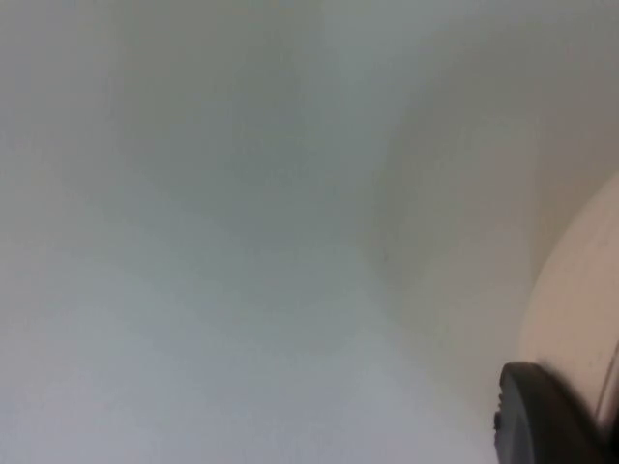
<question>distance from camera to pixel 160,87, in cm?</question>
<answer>16.9</answer>
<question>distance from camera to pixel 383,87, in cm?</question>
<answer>16.9</answer>
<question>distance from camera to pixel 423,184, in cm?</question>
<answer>17.4</answer>
